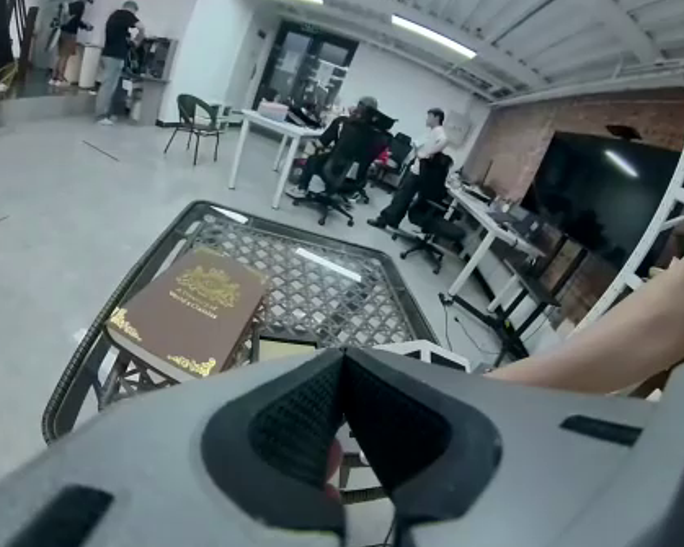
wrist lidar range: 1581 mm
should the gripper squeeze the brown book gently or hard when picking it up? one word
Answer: Gently
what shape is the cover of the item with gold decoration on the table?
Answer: Its cover is rectangular.
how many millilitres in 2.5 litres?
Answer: 2500 millilitres
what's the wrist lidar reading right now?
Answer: The wrist lidar reads 1581 mm.
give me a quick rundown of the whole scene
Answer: It's an indoor workspace with a pale floor, white desks, office chairs and a big dark screen by a brick wall. Several people are in the background, some near the desks and others over on the left. Up close, the gripper is over a patterned table with a brown, gold-decorated book on it.
Quick one: depth of the book at column 190, row 311?
Answer: ~0.305 m
Which is further off, the point at column 193, row 226 or the point at column 216, row 332?
Answer: the point at column 193, row 226
